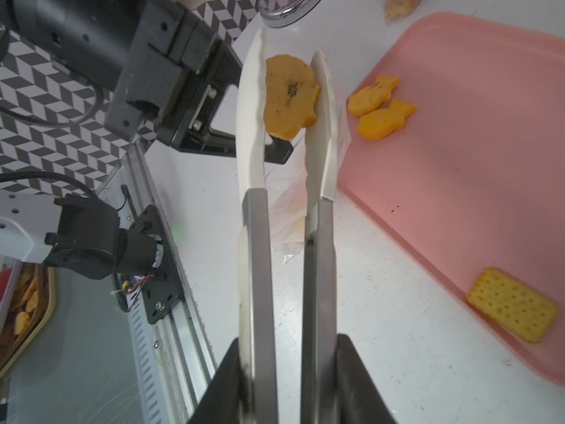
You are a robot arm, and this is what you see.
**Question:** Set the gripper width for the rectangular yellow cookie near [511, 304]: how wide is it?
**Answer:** approx. 3.2 cm

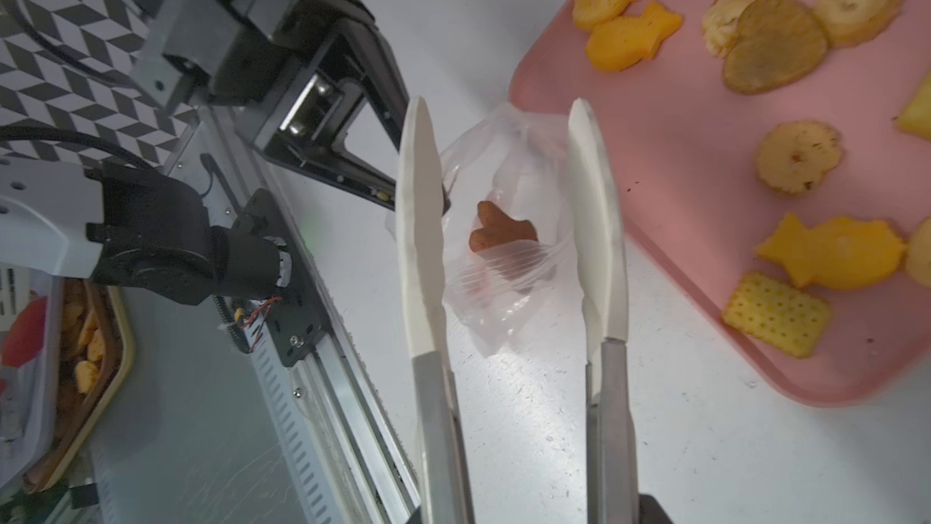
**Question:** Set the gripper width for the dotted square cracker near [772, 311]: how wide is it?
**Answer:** approx. 3.2 cm

